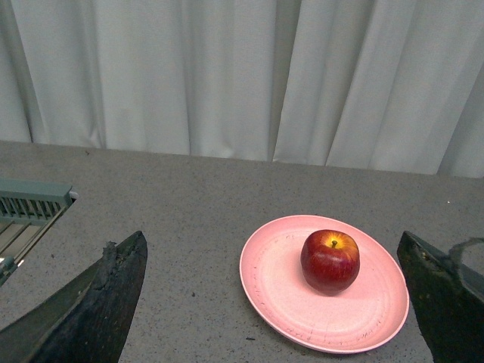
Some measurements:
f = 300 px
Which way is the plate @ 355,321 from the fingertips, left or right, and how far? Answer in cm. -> 14 cm right.
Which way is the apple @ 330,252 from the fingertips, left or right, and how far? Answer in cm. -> 10 cm right.
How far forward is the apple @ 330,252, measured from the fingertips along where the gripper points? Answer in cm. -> Approximately 21 cm.
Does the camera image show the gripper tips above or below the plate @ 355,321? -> Above.
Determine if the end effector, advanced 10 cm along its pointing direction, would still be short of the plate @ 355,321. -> Yes.
